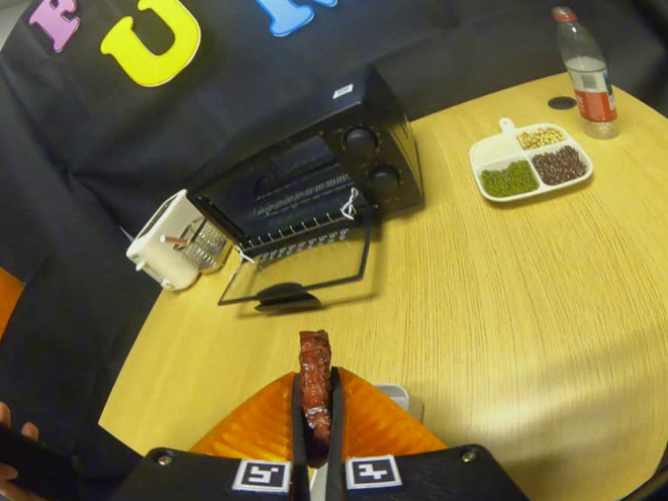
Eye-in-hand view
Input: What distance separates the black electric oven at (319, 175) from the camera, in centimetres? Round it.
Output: About 52 cm.
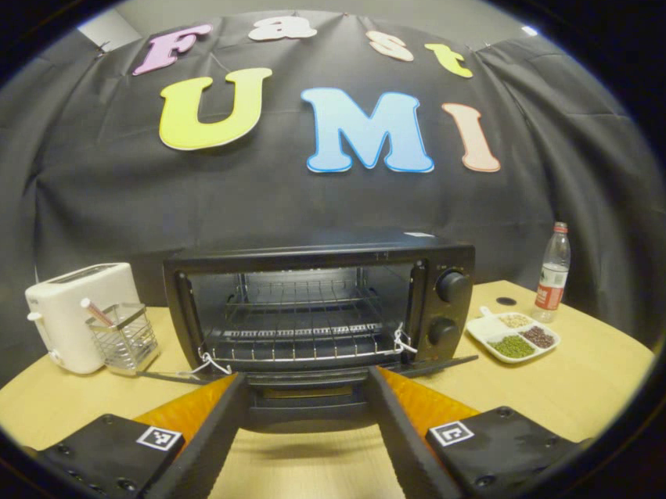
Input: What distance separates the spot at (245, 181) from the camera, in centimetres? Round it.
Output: About 58 cm.
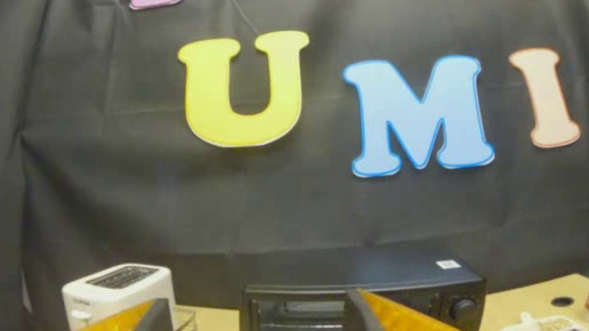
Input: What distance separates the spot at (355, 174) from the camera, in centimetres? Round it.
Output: About 88 cm.
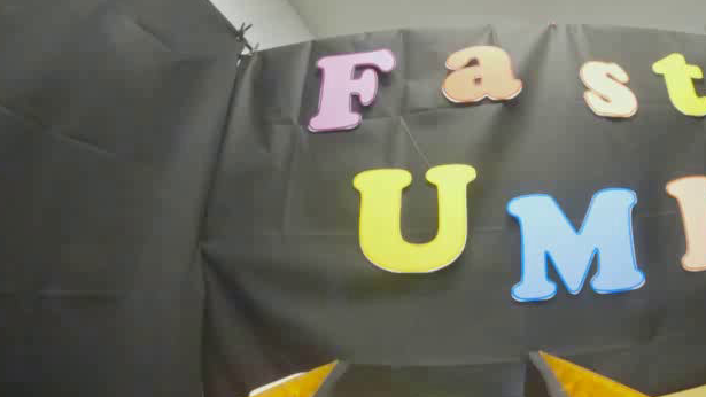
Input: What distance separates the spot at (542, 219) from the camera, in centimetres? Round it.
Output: About 90 cm.
